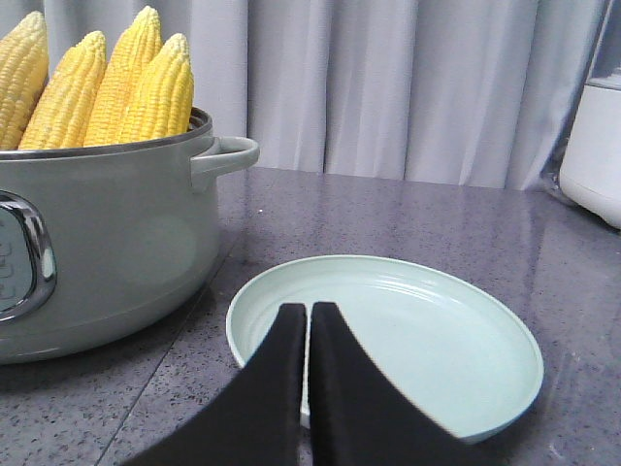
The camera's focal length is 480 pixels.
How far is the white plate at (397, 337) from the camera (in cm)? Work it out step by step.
Physical span ≈ 19.6 cm
Opposite edges: (244, 286), (539, 385)
Span in the image = √((539 − 244)² + (385 − 286)²) = 311 px
Distance from the camera = focal length × physical span ÷ span in the image = 480 × 19.6 ÷ 311 = 30.3 cm
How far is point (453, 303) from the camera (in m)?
0.365
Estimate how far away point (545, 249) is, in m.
0.528
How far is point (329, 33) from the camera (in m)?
0.697
